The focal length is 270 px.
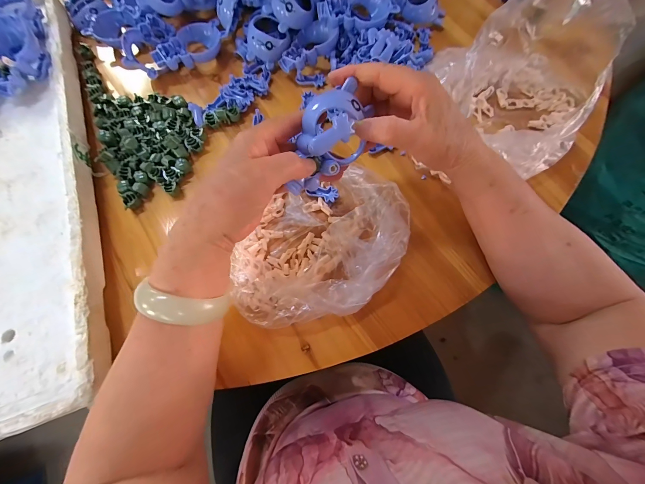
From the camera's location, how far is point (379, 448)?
0.763 feet

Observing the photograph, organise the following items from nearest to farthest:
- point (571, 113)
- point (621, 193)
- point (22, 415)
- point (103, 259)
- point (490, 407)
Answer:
point (22, 415), point (103, 259), point (571, 113), point (621, 193), point (490, 407)

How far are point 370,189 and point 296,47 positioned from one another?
0.238 m

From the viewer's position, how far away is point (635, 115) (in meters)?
0.529

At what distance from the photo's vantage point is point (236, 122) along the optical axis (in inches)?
14.45

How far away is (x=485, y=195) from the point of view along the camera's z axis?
0.244 m

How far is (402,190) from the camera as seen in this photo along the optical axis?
0.332 m

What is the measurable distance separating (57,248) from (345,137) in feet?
1.053

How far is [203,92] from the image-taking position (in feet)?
1.251

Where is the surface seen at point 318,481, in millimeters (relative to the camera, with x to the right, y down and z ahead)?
(-3, 173, 197)

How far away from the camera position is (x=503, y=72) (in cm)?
36.6

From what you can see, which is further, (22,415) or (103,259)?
(103,259)

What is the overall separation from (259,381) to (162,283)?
5.67 inches

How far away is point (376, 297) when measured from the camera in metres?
0.295

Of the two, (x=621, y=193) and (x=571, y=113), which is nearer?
(x=571, y=113)

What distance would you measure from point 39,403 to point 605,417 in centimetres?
45.7

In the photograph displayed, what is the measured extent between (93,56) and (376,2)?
16.35 inches

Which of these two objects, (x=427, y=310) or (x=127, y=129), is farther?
(x=127, y=129)

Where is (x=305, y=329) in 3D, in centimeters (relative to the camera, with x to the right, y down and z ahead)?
(-1.8, 9.2, 28.8)

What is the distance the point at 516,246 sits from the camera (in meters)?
0.249

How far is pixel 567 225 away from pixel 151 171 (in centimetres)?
44.9

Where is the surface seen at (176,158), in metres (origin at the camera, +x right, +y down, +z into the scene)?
(-0.179, -0.102, 0.334)

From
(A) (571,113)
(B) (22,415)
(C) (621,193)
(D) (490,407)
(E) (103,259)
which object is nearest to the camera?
(B) (22,415)
